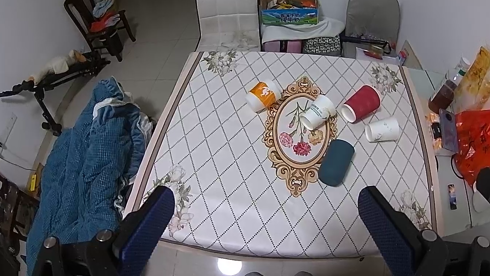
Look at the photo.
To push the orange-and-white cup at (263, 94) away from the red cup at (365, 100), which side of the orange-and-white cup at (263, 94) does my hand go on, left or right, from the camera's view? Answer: right
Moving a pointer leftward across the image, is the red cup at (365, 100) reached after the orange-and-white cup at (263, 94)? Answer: no
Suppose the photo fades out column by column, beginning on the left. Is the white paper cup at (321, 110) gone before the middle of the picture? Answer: no
